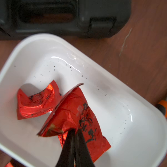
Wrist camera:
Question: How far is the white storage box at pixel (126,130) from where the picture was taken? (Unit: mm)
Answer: 206

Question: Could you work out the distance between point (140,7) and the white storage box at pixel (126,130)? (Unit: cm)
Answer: 22.5

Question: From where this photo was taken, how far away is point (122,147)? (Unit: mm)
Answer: 204

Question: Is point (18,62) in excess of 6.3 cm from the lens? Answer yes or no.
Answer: yes

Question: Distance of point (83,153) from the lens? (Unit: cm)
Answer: 6.6

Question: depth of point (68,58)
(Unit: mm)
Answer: 171

